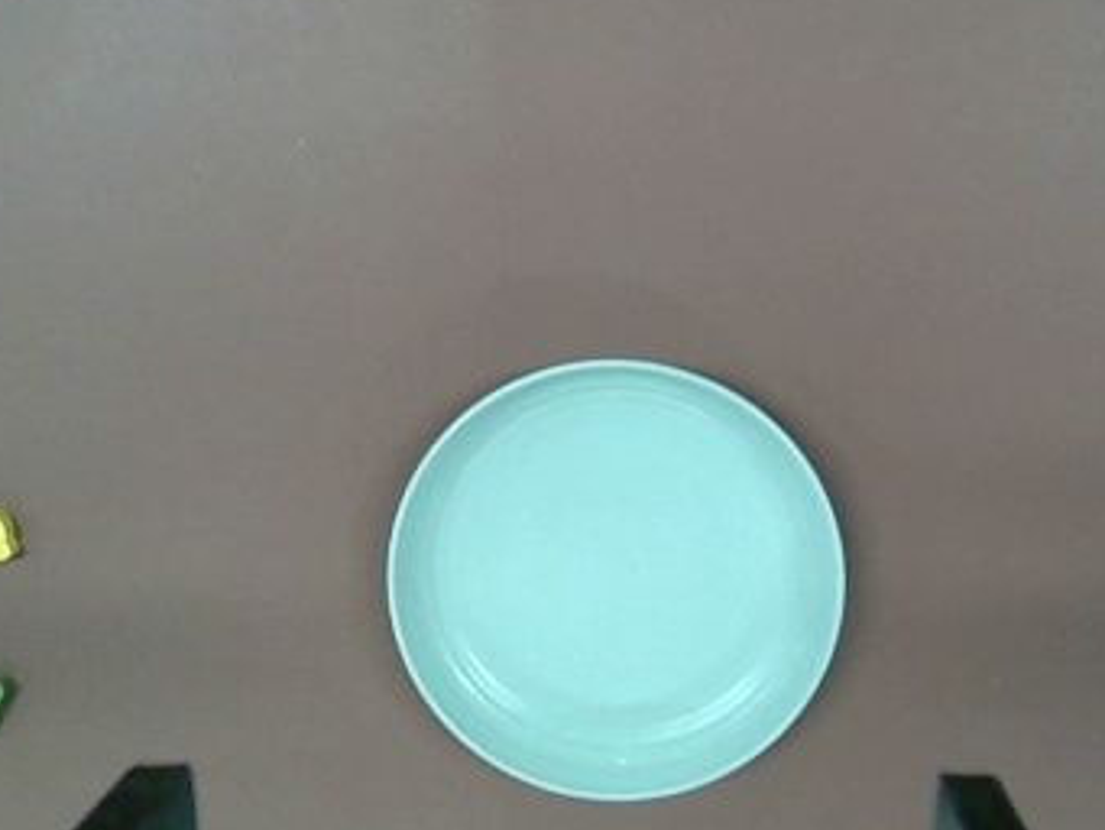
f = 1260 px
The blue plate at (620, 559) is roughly 19.9 centimetres across.
